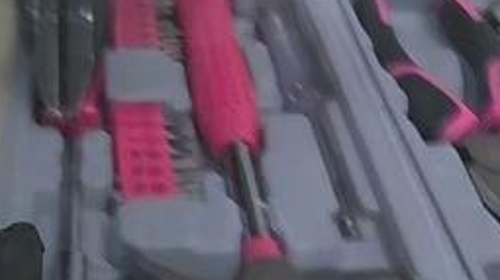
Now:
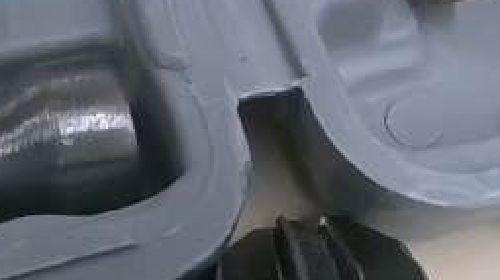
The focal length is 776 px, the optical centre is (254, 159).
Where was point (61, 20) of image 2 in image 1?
[372, 258]
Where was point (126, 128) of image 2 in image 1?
out of view
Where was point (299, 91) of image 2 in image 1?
out of view
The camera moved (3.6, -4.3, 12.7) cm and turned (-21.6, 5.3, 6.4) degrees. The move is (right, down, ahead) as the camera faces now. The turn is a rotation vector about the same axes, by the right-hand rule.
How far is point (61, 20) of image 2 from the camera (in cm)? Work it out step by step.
In image 1: (372, 258)
Lens distortion: small
With the camera's turn undone = (372, 258) rotated by (21.6, -5.3, -6.4) degrees = (295, -48)
Disparity in x = 295 − 61 = 234 px
Pixels from centre = 295 − 254 = 41 px
Depth = (focal length × move right − pixels from centre × move ahead) ÷ disparity = (776 × 3.6 − 41 × 12.7) ÷ 234 = (2793.6 − 520.7) ÷ 234 = 2272.9 ÷ 234 = 9.7 cm
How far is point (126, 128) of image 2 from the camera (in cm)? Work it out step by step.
In image 1: out of view, so can't triangulate
Depth by eye ≈ 8.6 cm
